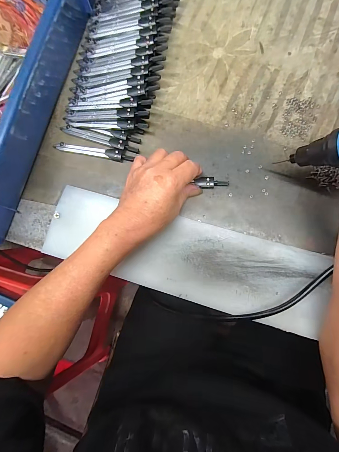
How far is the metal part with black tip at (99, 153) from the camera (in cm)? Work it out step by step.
Opposite edges: (55, 144), (134, 158)
Actual span: about 10.6 cm
Span in the image = sqrt((134 - 55)^2 + (158 - 144)^2) = 80 px
Focal length: about 250 px
Depth = focal length * actual span / span in the image = 250 * 10.6 / 80 = 33.1 cm
